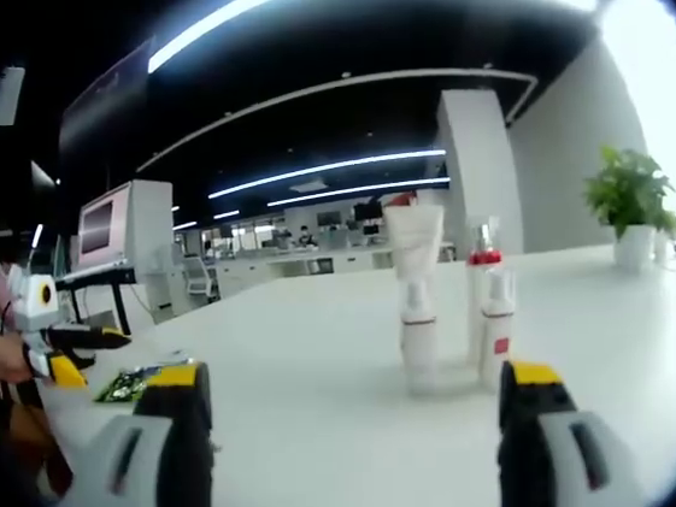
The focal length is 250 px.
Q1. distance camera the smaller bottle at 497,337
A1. about 7 in

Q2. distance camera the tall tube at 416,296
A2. about 8 in

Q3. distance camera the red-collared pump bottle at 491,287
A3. about 7 in

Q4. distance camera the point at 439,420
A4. about 7 in

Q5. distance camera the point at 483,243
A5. about 9 in

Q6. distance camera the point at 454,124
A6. about 93 in

